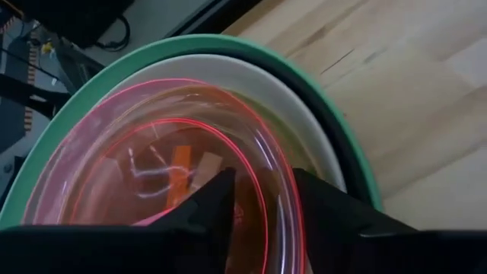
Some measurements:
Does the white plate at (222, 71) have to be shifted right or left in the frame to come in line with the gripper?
right
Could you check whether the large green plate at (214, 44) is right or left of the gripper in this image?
left
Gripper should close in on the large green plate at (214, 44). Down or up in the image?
up
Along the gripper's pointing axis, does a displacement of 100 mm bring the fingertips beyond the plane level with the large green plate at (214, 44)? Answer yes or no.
yes
